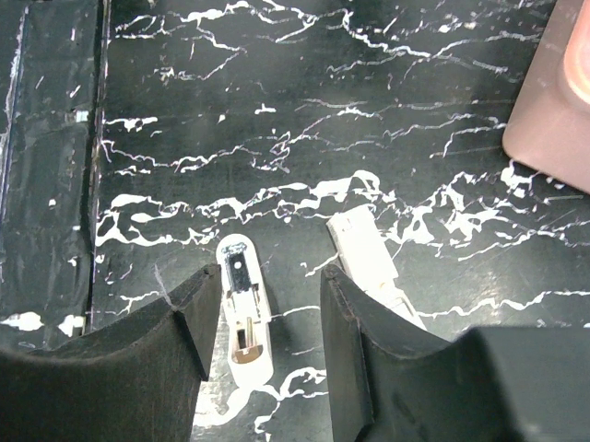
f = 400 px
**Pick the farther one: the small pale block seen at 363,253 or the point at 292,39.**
point at 292,39

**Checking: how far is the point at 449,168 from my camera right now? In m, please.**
0.304

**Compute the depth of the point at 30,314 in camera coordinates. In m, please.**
0.288

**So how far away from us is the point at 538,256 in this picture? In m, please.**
0.288

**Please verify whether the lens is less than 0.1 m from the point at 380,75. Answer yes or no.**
No

